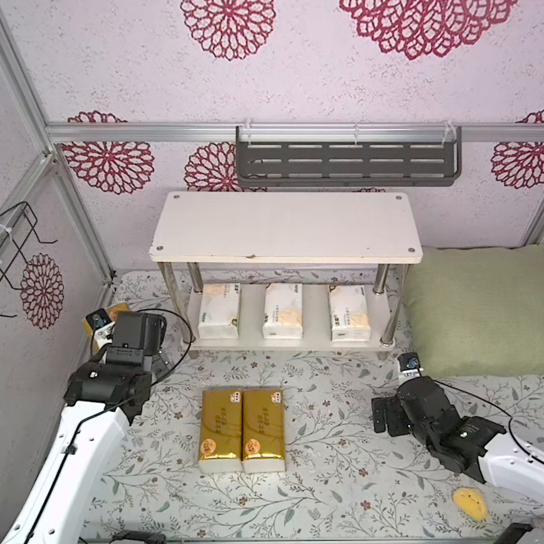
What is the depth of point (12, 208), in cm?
83.2
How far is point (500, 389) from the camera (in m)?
0.999
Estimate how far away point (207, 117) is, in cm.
94.5
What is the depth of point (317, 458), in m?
0.900
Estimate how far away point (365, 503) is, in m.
0.843
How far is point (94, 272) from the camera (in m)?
1.232
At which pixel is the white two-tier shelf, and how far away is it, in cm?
(260, 271), 124.9 cm
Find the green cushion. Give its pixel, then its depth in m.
(475, 312), 0.982 m
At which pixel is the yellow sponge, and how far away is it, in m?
(472, 501), 0.820 m
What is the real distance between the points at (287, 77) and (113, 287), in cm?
74.4
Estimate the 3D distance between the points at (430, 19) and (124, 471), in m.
1.060
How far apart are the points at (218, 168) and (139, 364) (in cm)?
62.2
